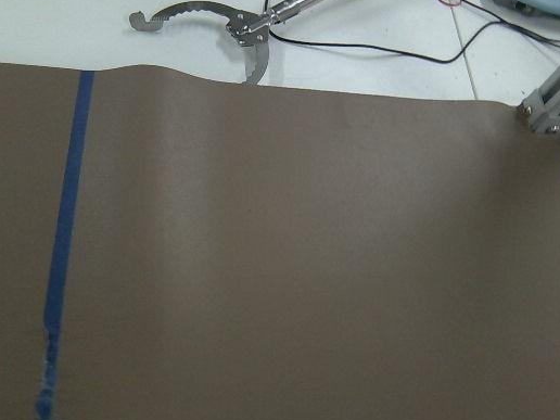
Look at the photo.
In camera coordinates, the point at x=42, y=167 has a depth of 35 centimetres.
The straight-line distance between the point at x=471, y=333 and the point at x=483, y=83 is 38 centimetres.
In this photo, of the point at x=332, y=55 and the point at x=312, y=207, the more distant one is the point at x=332, y=55.
In camera coordinates, the point at x=431, y=264 has a depth of 36 centimetres.
Between the point at x=483, y=83 and the point at x=471, y=333, the one that lies farther from the camera is the point at x=483, y=83.
The distance between the lens and the point at x=389, y=326 is 34 centimetres.
The estimated distance from the point at x=389, y=326 to the point at x=431, y=264 is 6 centimetres.
Going straight from the point at x=42, y=167 to the point at x=332, y=55 covers 36 centimetres.
